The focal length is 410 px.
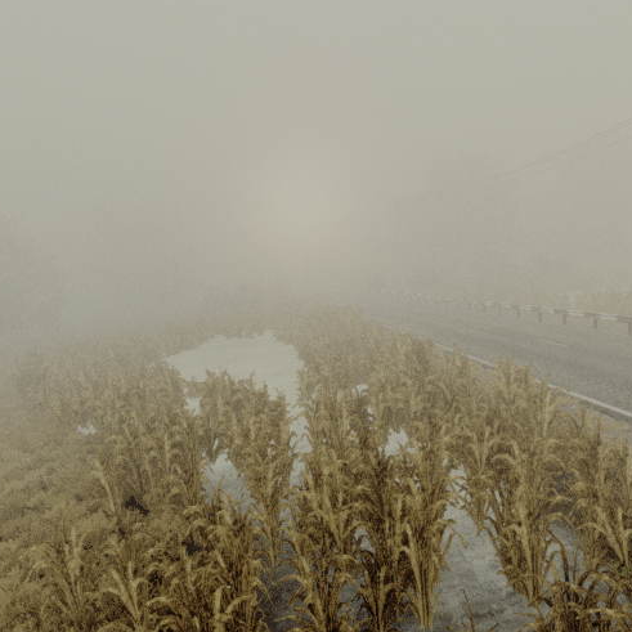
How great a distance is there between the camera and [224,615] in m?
4.07

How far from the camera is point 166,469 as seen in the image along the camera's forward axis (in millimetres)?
9070

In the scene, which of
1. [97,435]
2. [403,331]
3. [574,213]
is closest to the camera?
[97,435]

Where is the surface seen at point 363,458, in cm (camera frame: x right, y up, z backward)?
(93, -276, -766)

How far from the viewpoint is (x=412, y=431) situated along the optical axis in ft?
33.3

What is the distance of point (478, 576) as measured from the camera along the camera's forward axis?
5.75m

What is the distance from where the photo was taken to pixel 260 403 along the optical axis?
11825 mm

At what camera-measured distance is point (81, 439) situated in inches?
506

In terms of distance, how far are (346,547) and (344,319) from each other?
19.4 meters

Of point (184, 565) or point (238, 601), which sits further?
point (184, 565)

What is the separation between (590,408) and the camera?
1033 centimetres

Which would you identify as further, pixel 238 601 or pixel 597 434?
pixel 597 434

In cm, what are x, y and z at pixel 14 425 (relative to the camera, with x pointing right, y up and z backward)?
(-1035, -386, -1496)

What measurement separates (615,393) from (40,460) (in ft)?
54.9

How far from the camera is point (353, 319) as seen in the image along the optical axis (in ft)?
78.8

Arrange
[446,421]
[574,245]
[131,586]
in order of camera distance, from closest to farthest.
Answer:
[131,586] → [446,421] → [574,245]

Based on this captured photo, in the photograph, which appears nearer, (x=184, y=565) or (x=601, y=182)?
(x=184, y=565)

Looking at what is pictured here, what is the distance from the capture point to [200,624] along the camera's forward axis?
13.5 ft
